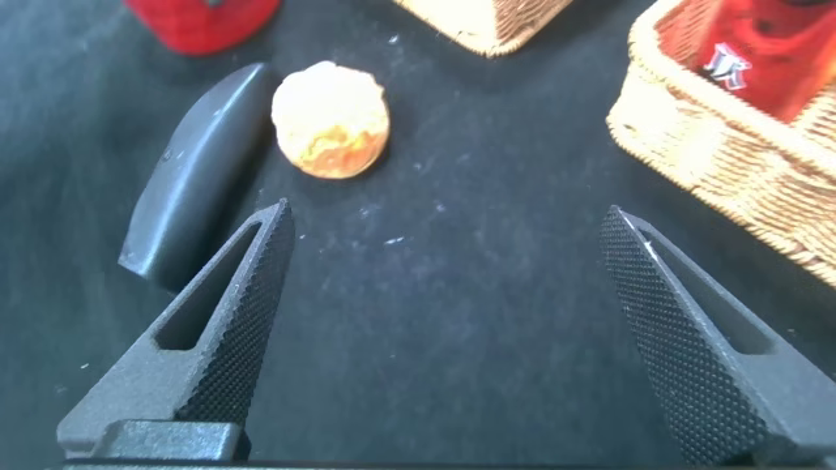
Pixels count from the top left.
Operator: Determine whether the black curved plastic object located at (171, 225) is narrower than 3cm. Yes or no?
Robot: No.
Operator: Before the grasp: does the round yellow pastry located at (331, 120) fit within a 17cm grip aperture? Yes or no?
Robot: Yes.
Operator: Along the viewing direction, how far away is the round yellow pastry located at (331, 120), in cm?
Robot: 26.3cm.
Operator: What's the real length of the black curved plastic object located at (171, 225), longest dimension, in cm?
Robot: 16.4cm.
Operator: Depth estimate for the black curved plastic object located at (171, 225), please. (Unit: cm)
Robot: 27.4cm.
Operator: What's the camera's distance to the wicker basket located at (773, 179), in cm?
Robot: 19.0cm.
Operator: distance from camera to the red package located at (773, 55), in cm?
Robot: 17.9cm.
